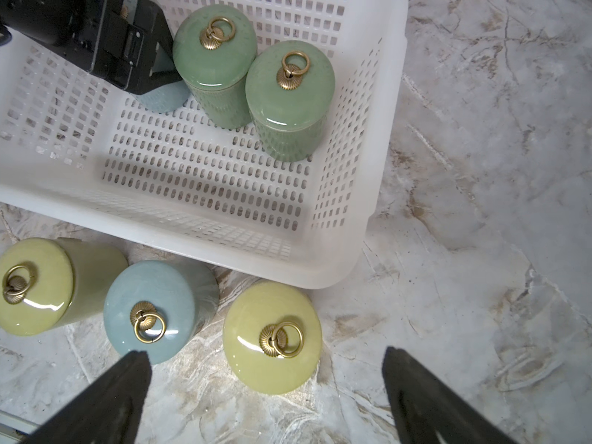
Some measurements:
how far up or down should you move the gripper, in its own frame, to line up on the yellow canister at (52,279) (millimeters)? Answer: 47 millimeters down
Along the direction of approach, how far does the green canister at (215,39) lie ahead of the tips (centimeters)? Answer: approx. 19.9 centimeters
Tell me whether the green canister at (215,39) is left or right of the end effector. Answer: left
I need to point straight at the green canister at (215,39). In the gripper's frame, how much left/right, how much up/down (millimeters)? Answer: 48 millimeters to the left, 123 millimeters up
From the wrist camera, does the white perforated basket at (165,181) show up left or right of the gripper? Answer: left
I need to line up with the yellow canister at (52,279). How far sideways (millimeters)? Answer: 182 millimeters to the left
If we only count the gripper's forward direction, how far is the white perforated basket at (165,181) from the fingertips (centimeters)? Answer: approx. 23.1 centimeters
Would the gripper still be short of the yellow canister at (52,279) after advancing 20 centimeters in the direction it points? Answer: no
